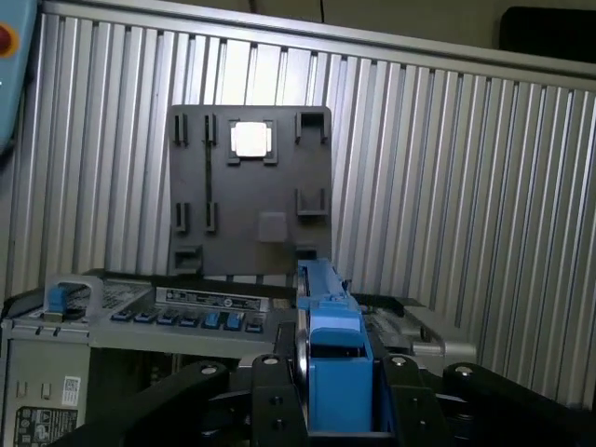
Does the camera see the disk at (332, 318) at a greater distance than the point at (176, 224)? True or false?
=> false
